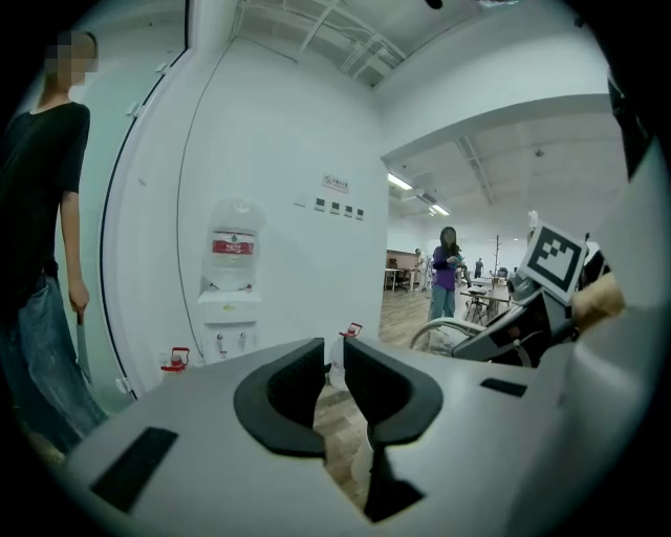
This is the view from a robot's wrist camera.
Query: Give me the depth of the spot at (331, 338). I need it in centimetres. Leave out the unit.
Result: 120.5
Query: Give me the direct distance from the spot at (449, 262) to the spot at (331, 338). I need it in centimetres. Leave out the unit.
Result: 155.9
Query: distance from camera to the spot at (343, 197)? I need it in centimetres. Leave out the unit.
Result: 116.1
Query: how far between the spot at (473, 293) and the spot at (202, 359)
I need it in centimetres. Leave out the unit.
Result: 282.3
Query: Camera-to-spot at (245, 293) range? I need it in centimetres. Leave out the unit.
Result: 70.1
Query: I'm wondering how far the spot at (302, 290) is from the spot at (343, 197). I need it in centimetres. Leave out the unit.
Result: 75.4
